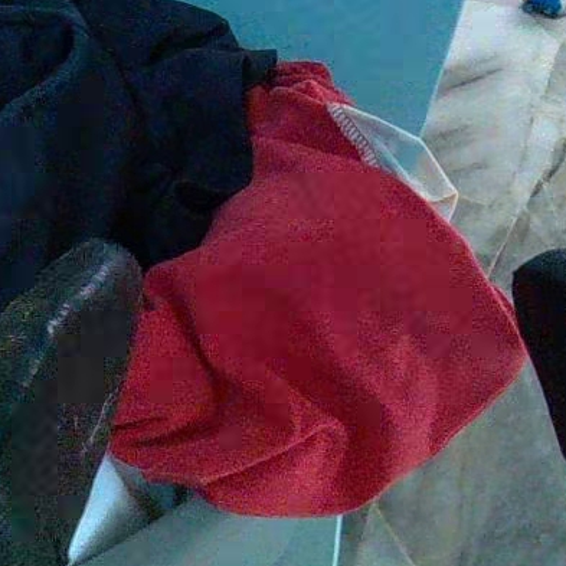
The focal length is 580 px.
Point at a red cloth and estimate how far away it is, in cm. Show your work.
Pixel: (314, 349)
Endpoints: (117, 454), (425, 205)
Size in pixels = sqrt((425 - 117)^2 + (454 - 205)^2) = 396 px
Physical size: about 11.6 cm
Distance from the camera = focal length * physical size / size in pixels = 580 * 11.6 / 396 = 17.0 cm
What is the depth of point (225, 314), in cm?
17.5
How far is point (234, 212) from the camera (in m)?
0.213
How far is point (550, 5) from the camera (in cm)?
135.8
